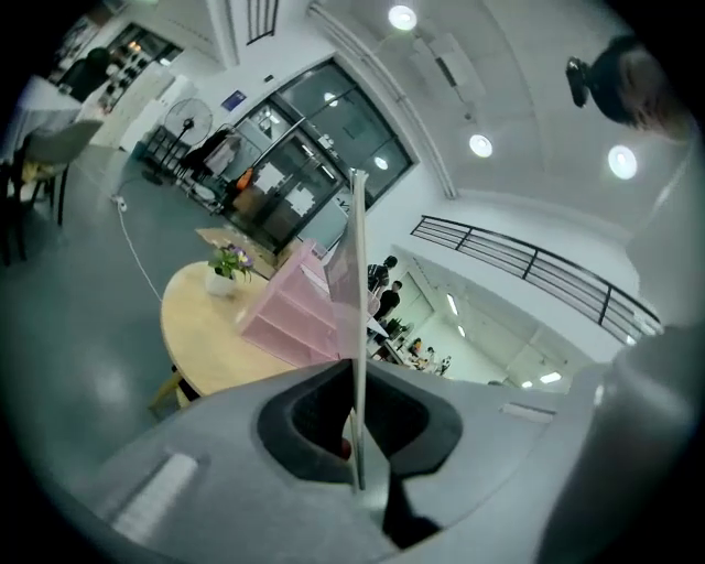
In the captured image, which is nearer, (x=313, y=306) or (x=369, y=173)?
(x=313, y=306)

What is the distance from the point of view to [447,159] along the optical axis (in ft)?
11.69

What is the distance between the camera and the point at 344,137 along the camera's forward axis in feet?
10.34

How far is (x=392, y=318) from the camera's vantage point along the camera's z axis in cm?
583.5

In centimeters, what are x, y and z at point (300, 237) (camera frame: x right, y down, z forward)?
(-119.1, -98.5, 375.5)

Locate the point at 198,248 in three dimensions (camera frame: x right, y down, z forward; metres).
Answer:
(-1.753, -0.357, 1.510)

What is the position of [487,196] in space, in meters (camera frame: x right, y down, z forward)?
(3.561, -2.163, 3.364)

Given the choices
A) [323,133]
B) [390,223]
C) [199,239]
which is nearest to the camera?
[199,239]

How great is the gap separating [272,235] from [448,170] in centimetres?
503.5

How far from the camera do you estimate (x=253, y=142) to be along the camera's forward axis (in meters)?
2.52

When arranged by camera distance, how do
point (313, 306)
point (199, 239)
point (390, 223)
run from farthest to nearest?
point (390, 223) > point (199, 239) > point (313, 306)

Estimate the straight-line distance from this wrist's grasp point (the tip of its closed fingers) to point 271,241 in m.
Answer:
3.96

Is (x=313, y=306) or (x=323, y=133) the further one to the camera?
(x=323, y=133)

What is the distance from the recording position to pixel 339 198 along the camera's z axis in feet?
12.26

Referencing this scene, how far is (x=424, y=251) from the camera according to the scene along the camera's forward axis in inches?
145.49

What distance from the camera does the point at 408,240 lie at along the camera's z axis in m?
4.27

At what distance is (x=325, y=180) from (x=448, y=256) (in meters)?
3.16

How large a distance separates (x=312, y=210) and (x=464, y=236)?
350.5 cm

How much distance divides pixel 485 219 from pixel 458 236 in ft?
2.67

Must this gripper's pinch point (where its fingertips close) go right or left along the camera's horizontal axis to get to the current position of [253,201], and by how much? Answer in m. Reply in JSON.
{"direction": "left", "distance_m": 2.045}

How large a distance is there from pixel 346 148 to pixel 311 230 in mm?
2139

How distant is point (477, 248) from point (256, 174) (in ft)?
15.85

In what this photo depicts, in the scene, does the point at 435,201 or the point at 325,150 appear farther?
the point at 435,201

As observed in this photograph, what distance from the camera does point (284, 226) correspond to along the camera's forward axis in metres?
3.50

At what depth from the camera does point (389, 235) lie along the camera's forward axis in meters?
4.39

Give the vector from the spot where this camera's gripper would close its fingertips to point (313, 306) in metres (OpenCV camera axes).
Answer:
(-0.094, 0.010, 0.263)
